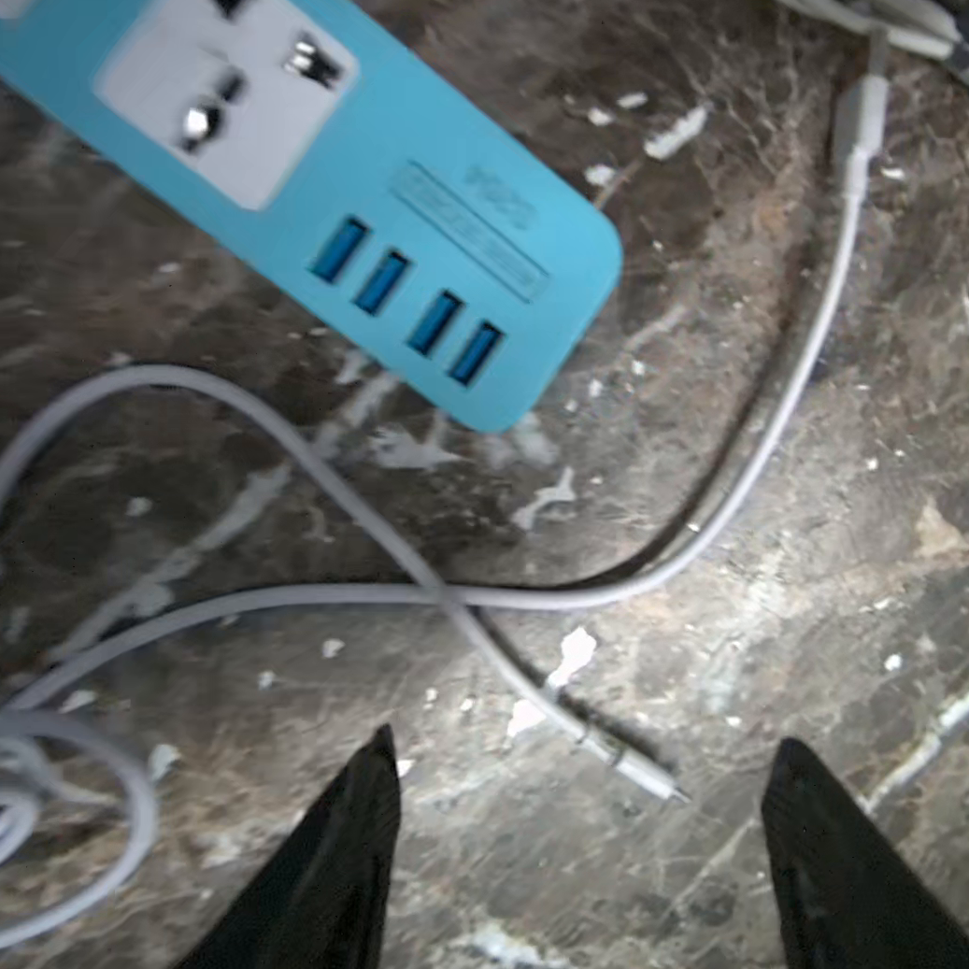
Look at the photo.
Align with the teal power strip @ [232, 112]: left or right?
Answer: I'd say left.
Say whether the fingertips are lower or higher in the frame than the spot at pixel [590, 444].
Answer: In the frame, the fingertips appear lower than the spot at pixel [590, 444].
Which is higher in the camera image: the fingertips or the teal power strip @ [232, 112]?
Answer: The teal power strip @ [232, 112] is higher in the camera image.
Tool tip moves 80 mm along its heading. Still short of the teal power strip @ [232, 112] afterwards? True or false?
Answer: False.
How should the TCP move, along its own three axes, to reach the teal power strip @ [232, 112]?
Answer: Move the gripper 62 mm left, 82 mm up and 64 mm forward.
